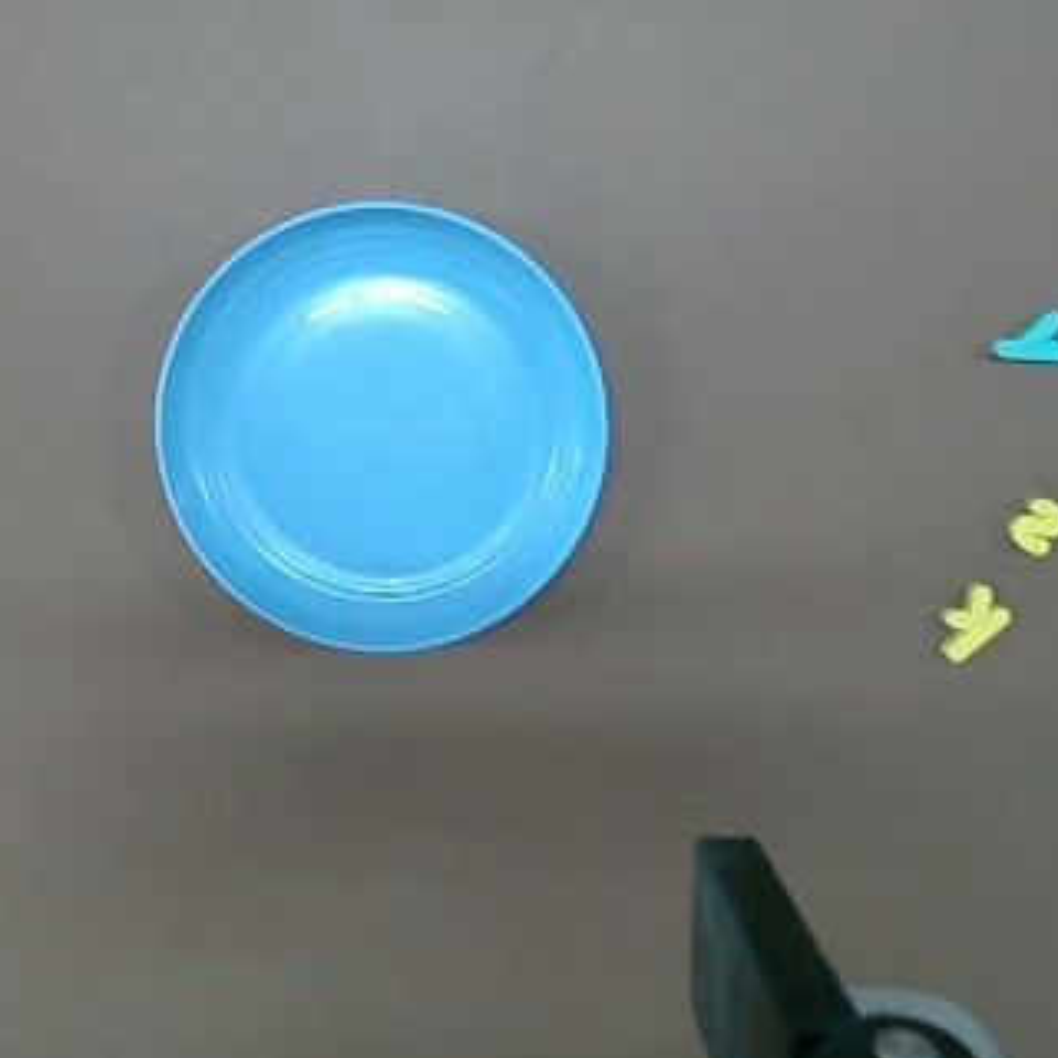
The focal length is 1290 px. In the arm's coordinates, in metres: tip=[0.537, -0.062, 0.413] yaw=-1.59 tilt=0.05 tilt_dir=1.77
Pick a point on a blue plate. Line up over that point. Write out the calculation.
Blue plate: pixel (378, 401)
Going straight down, the gripper lands at: (426, 428)
Gap right in the picture ≈ -0.021 m
Gap up in the picture ≈ 0.012 m
Picture right, in the arm's axes = (cos(yaw), sin(yaw)) = (cos(-1.59), sin(-1.59)) = (-0.019, -1.000)
Picture up, in the arm's axes = (-sin(yaw), cos(yaw)) = (1.000, -0.019)
Move = gap right × picture right + gap up × picture up = -0.021 × (-0.019, -1.000) + 0.012 × (1.000, -0.019) = (0.012, 0.021) m
New position = tip + move = (0.537, -0.062) + (0.012, 0.021) = (0.549, -0.041) m
Distance to move = √(0.012² + 0.021²) = 0.024 m
Lined up to begin with (within 0.02 m)? 0.024 ≥ 0.02, so no
